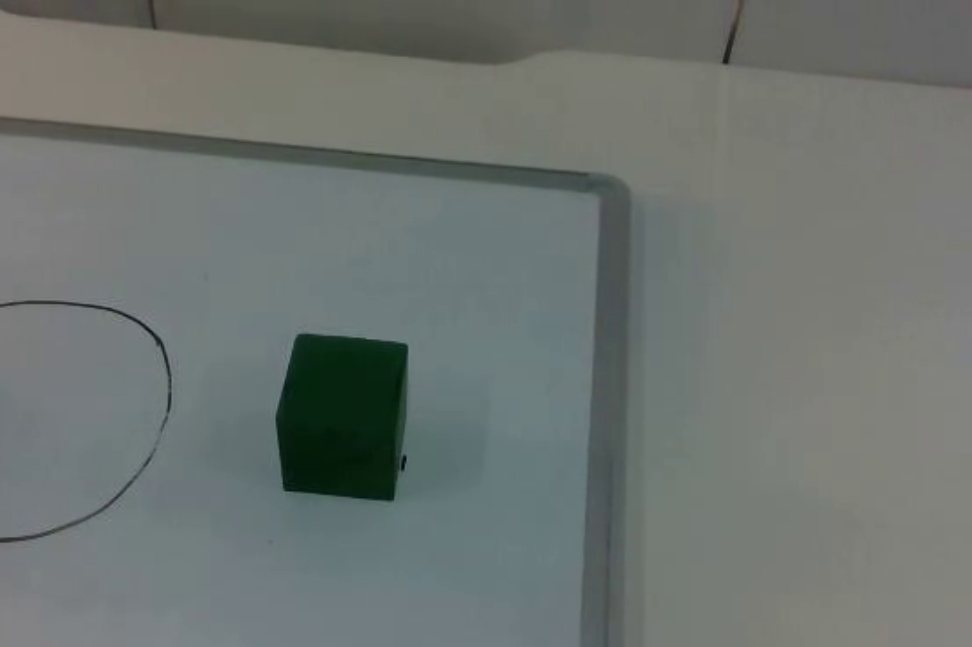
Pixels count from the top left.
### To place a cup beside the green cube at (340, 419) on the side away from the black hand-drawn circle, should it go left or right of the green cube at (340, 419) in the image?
right

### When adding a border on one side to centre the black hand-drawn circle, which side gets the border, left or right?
left

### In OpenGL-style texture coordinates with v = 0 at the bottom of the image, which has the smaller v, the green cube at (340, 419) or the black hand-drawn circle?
the green cube

